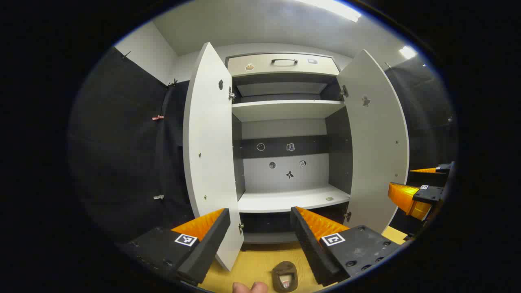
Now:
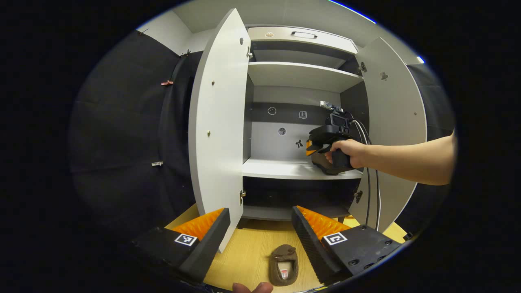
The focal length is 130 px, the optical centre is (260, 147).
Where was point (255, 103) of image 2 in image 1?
[243, 140]
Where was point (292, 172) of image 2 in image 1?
[285, 202]
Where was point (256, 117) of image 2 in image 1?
[246, 154]
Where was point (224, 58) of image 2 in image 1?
[205, 120]
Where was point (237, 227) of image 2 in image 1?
[241, 250]
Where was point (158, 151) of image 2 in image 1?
[158, 185]
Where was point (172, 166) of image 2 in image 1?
[173, 199]
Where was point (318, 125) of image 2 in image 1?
[305, 155]
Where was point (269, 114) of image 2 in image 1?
[258, 150]
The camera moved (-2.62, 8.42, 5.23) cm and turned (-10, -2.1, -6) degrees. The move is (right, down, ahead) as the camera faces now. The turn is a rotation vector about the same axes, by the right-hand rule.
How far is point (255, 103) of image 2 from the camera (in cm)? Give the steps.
Same point in image 1: (243, 140)
Lens distortion: too large to triangulate
Depth by eye ~ 65.5 cm
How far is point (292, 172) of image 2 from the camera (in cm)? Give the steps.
Same point in image 1: (285, 202)
Lens distortion: too large to triangulate
Depth by eye ~ 43.9 cm
